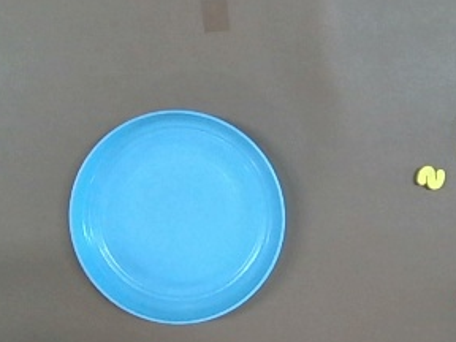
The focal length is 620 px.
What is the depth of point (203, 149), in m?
0.57
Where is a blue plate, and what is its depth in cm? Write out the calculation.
Location: (178, 205)
Edges: (68, 217), (284, 217)
Size in pixels = 284 - 68 = 216 px
True size: about 19.8 cm
Depth = focal length * true size / size in pixels = 620 * 19.8 / 216 = 56.8 cm
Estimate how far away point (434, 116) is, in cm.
57.4
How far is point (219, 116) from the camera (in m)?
0.57
